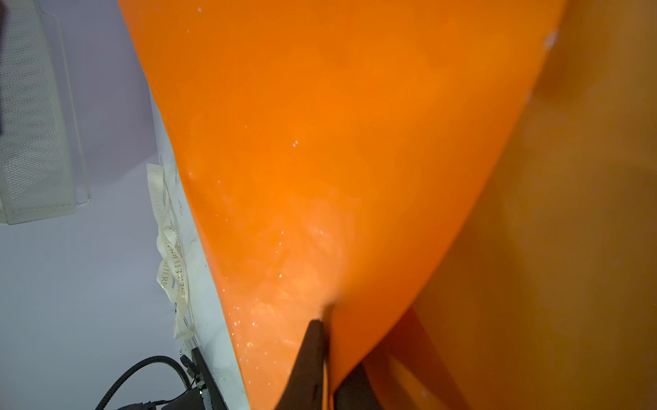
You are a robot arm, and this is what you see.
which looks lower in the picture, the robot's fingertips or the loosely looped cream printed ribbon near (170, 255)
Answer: the robot's fingertips
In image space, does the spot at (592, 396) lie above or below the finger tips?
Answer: below
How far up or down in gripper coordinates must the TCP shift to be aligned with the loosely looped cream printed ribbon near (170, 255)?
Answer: down 0.174 meters
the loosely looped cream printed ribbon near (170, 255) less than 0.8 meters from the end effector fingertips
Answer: yes
